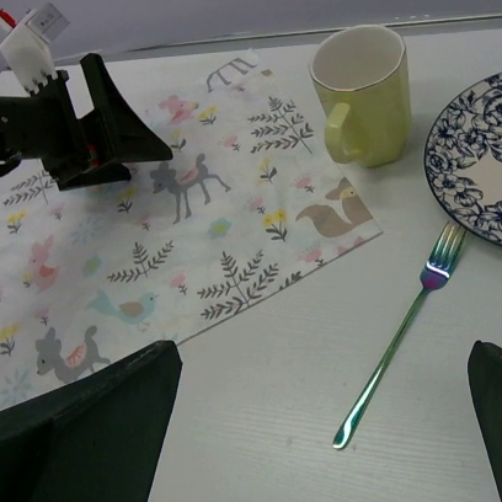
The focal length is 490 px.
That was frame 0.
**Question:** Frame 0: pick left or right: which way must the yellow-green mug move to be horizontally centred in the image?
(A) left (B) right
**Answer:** A

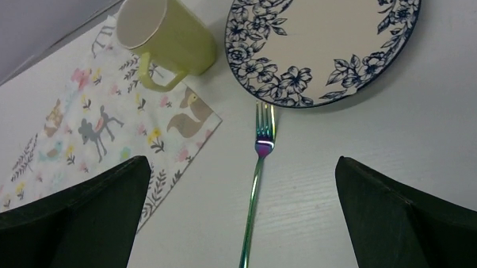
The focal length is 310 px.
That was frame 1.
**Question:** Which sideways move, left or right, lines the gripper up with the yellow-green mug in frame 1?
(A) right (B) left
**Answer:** B

